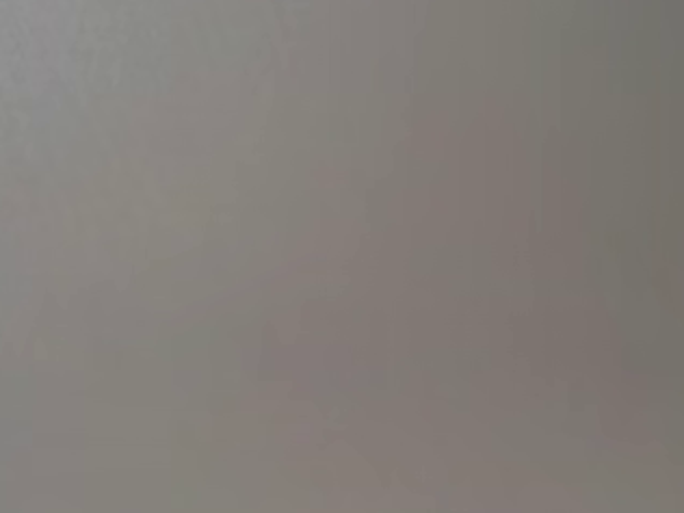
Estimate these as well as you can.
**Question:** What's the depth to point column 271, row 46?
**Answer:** ~36.9 centimeters

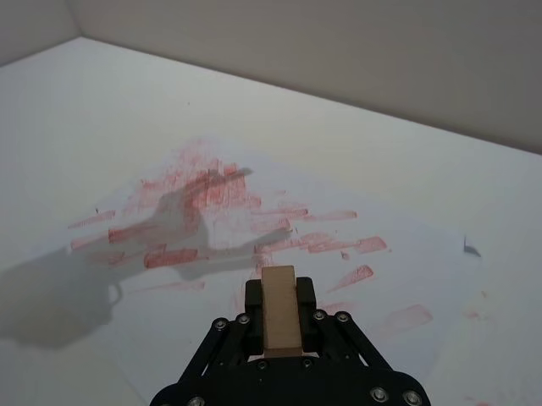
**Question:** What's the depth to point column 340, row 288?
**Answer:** ~22.4 centimeters

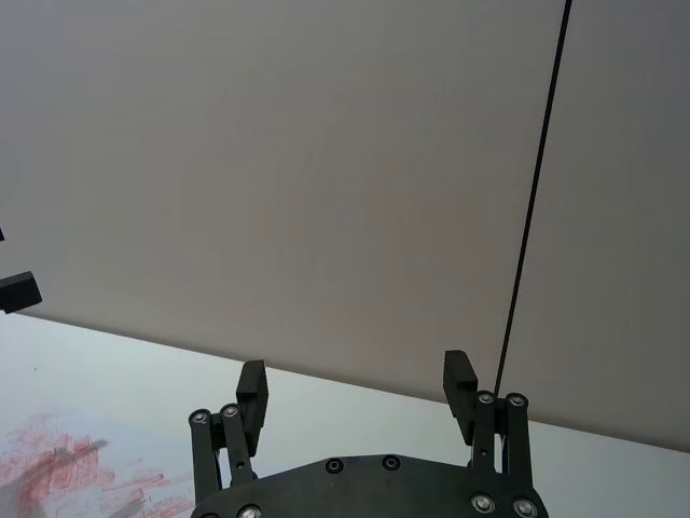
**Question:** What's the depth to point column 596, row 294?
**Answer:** ~40.9 centimeters

